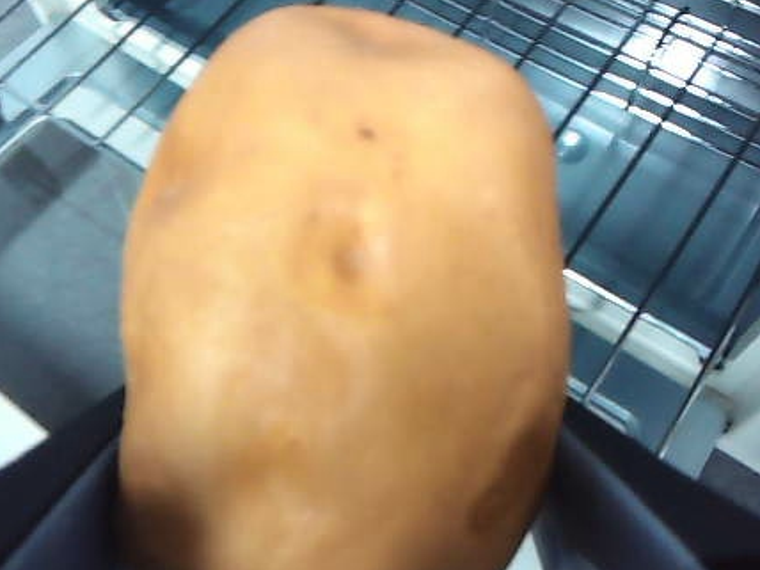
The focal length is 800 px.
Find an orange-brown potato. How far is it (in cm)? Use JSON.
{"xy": [340, 325], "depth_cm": 8.2}
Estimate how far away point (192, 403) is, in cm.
8.3
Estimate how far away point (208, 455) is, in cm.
8.4
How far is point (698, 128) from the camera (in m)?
0.31
